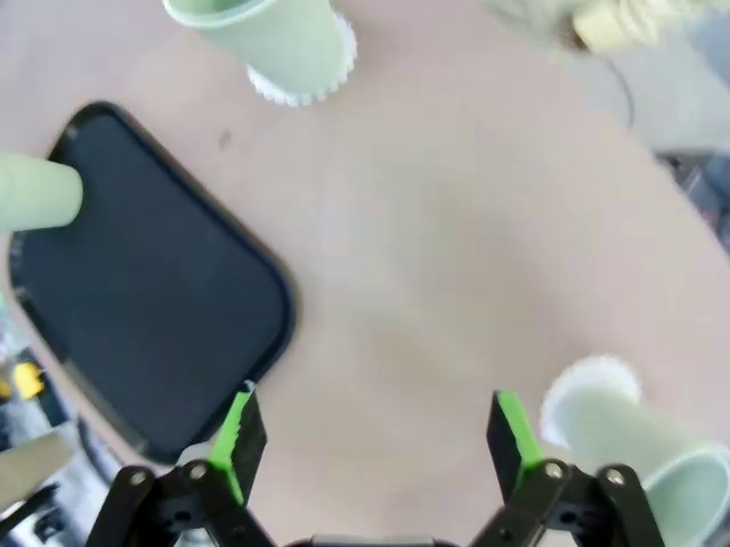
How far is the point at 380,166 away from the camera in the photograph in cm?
31.4

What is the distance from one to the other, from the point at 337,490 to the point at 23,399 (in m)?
0.681

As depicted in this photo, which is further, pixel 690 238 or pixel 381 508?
pixel 381 508

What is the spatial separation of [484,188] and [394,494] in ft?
0.906

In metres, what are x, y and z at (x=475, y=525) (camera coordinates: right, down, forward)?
(0.104, 0.225, 0.343)

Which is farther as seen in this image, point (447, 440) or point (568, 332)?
point (447, 440)

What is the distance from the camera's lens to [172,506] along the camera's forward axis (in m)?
0.099

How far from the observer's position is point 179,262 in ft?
1.125

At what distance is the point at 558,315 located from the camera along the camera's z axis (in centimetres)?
30.9

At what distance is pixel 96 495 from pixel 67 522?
0.600 feet

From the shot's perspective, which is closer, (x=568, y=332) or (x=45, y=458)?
(x=568, y=332)

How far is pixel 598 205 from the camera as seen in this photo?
0.294 meters

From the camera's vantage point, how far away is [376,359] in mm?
333

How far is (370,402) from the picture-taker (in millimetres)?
339

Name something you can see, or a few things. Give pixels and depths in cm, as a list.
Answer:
- tall pale mint-green plastic tumbler [639, 450]: 18.6 cm
- flat black rectangular plastic tray [149, 309]: 35.3 cm
- small white round scalloped coaster [584, 382]: 31.2 cm
- wide beige-tan matte tabletop [456, 228]: 31.2 cm

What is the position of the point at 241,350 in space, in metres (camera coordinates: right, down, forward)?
(-0.108, 0.052, 0.345)

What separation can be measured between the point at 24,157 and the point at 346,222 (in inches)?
12.24

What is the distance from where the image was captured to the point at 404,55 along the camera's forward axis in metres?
0.300
